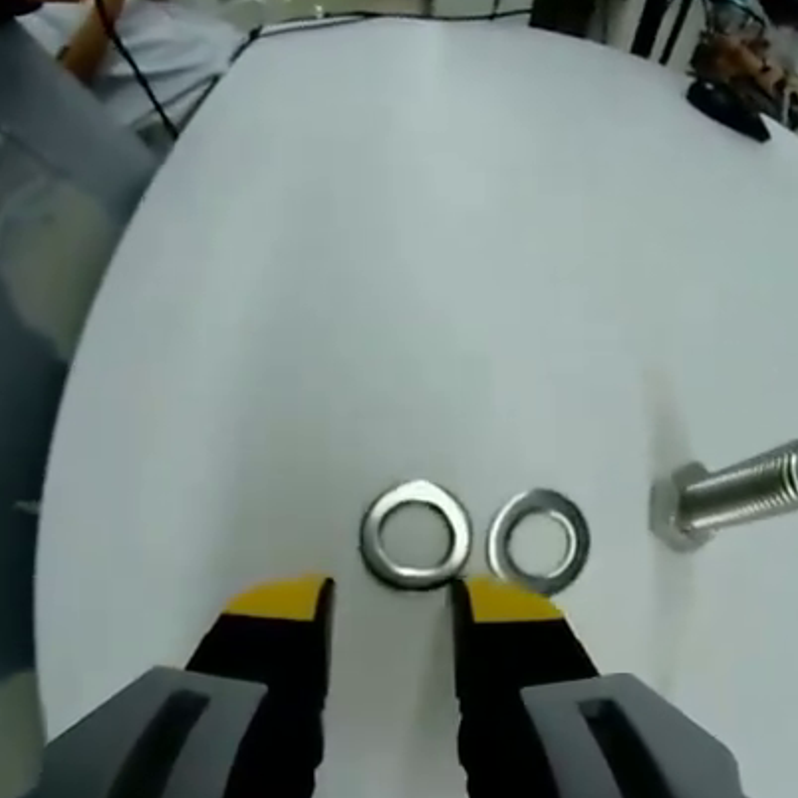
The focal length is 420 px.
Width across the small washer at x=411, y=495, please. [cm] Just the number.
3.4

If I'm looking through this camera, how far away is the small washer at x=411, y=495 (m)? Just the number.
0.129

